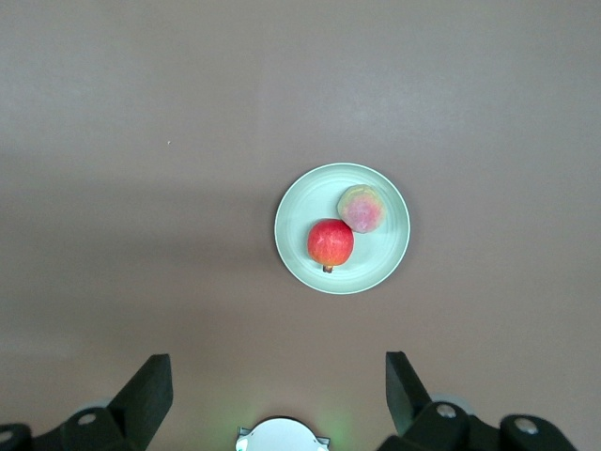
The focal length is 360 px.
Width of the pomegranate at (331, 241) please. 7.5 cm.
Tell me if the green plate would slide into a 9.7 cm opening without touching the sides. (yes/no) No.
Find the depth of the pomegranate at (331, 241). 56.9 cm.
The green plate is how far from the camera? 62.1 cm.
